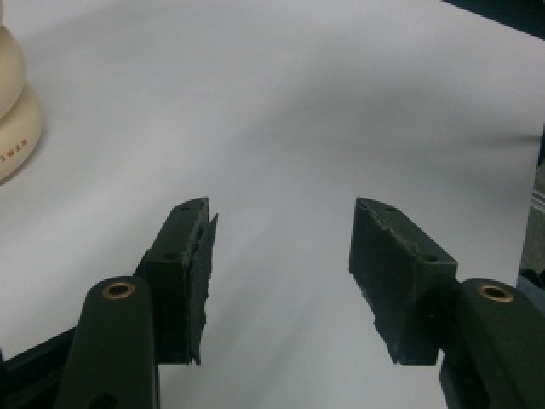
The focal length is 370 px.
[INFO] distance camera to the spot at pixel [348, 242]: 9 inches
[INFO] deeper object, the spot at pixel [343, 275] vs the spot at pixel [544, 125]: the spot at pixel [544, 125]
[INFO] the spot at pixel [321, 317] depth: 8 inches
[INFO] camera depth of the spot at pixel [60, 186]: 8 inches
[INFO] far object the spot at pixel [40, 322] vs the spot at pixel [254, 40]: the spot at pixel [254, 40]
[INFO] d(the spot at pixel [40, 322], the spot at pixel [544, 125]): 16 inches
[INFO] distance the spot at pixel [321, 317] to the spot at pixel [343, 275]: 1 inch
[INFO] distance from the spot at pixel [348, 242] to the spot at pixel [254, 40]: 9 inches
